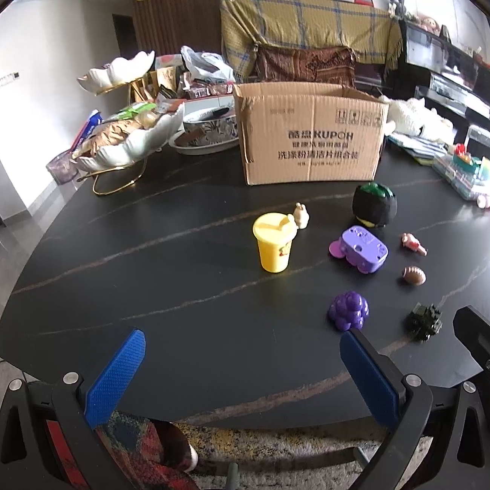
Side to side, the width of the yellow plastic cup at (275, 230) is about 0.036 metres.
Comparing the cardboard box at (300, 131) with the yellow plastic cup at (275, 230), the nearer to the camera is the yellow plastic cup.
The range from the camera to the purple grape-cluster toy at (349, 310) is 0.191 metres.
